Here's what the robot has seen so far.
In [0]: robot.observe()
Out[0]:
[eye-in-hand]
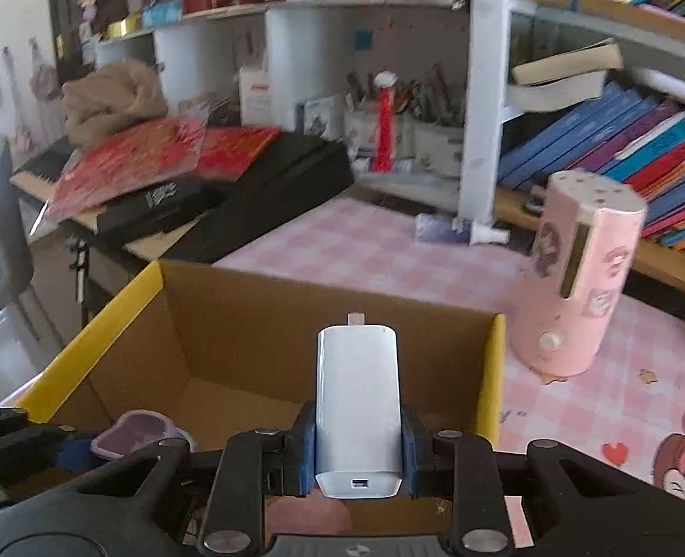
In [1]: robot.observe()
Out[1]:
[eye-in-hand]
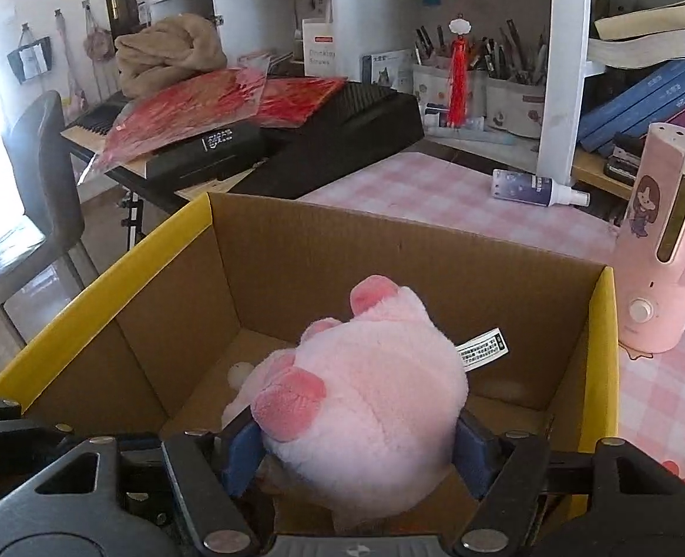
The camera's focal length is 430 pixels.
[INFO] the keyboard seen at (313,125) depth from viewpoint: 57 centimeters.
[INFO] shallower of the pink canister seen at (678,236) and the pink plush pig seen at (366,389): The pink plush pig.
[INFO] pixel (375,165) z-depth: 57 centimeters.
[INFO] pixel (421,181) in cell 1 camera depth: 52 centimeters.
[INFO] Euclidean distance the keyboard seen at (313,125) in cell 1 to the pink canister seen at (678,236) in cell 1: 46 centimeters.
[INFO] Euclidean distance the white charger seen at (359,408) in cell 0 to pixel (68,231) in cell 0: 76 centimeters.
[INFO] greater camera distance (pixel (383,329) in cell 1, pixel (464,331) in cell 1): Pixel (464,331) in cell 1.
